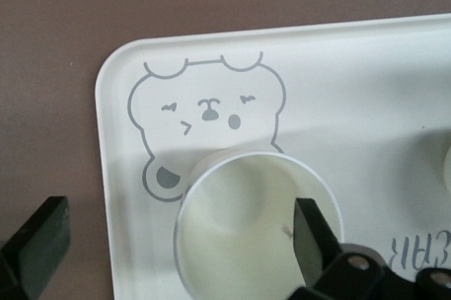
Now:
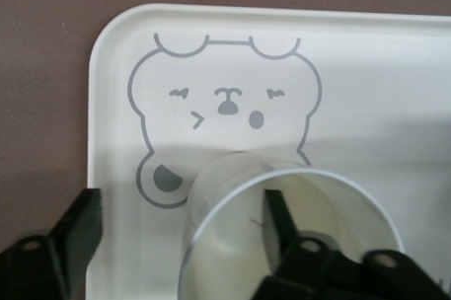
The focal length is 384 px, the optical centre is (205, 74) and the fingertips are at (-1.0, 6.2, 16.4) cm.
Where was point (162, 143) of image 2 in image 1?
[160, 149]
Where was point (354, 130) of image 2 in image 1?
[317, 121]
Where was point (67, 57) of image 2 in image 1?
[77, 90]
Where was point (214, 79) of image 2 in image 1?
[196, 93]
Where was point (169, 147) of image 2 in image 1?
[166, 152]
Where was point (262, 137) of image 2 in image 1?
[240, 135]
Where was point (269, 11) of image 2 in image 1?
[234, 33]
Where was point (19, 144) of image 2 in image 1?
[47, 163]
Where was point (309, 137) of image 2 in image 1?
[280, 131]
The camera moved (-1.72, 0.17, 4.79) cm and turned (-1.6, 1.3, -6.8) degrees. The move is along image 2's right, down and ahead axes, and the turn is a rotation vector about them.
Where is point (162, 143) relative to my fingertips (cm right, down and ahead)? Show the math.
Match in image 1: (160, 149)
Lens distortion: small
Without the rotation = (160, 149) rotated by (1.6, -1.3, 6.8) degrees = (143, 132)
Shift in x = 143 - 162 = -19 px
Pixels from centre = 143 - 205 = -62 px
Depth = (focal length * move right - pixels from centre * move ahead) / shift = (384 * (-1.72) - (-62) * 4.79) / (-19) = (-660.48 - (-296.98)) / (-19) = -363.5 / (-19) = 19.1 cm
Right of the camera = (x - centre x) * depth / focal length = (162 - 205) * 19.1 / 384 = -2.1 cm
Down from the camera = (y - centre y) * depth / focal length = (143 - 74) * 19.1 / 384 = 3.4 cm
From the fingertips = (right, down, depth) - fingertips = (-2.1, 3.4, 19.1) - (-1.0, 6.2, 16.4) = (-1.1, -2.8, 2.7) cm
Between the fingers? no
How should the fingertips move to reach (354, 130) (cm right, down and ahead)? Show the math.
Match in image 1: (317, 121)
Lens distortion: small
Without the rotation = (317, 121) rotated by (1.6, -1.3, 6.8) degrees = (302, 122)
Shift in x = 302 - 354 = -52 px
Pixels from centre = 302 - 205 = 97 px
Depth = (focal length * move right - pixels from centre * move ahead) / shift = (384 * (-1.72) - 97 * 4.79) / (-52) = (-660.48 - 464.63) / (-52) = -1125.11 / (-52) = 21.6 cm
Right of the camera = (x - centre x) * depth / focal length = (354 - 205) * 21.6 / 384 = 8.4 cm
Down from the camera = (y - centre y) * depth / focal length = (130 - 74) * 21.6 / 384 = 3.2 cm
From the fingertips = (right, down, depth) - fingertips = (8.4, 3.2, 21.6) - (-1.0, 6.2, 16.4) = (9.4, -3.0, 5.2) cm
Between the fingers? no
